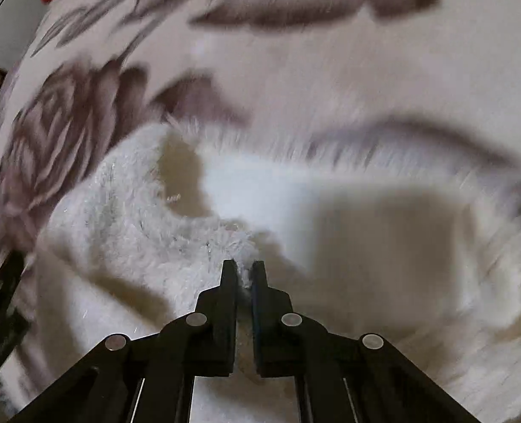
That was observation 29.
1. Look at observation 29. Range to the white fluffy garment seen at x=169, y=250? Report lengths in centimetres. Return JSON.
{"estimate_cm": 10.5}
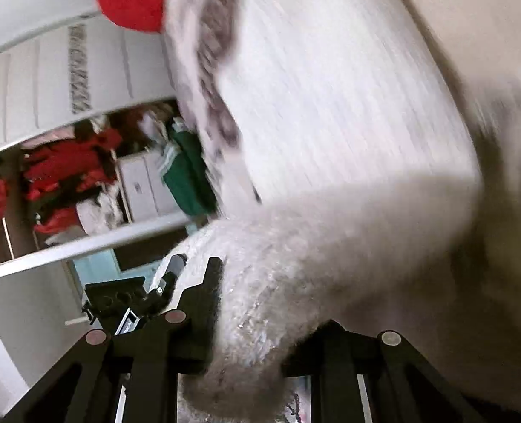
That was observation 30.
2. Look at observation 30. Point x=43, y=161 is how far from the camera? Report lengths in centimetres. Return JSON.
{"estimate_cm": 130.1}
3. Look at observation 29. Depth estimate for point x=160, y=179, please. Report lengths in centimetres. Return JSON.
{"estimate_cm": 10.6}
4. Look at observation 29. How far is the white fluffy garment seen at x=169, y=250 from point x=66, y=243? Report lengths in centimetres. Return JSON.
{"estimate_cm": 6.6}
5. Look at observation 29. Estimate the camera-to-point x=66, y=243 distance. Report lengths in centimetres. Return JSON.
{"estimate_cm": 11.4}
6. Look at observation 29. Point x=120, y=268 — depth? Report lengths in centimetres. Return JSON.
{"estimate_cm": 10.9}
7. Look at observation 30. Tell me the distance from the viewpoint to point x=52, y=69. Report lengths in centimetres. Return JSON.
{"estimate_cm": 118.4}
